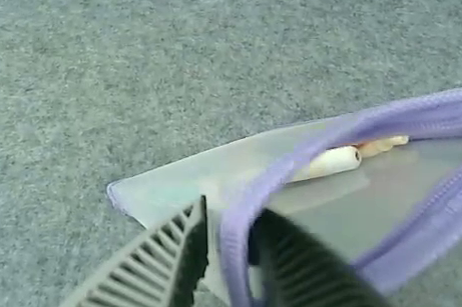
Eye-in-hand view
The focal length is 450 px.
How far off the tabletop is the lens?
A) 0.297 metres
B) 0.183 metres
A

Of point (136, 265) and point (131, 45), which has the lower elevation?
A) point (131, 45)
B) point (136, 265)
A

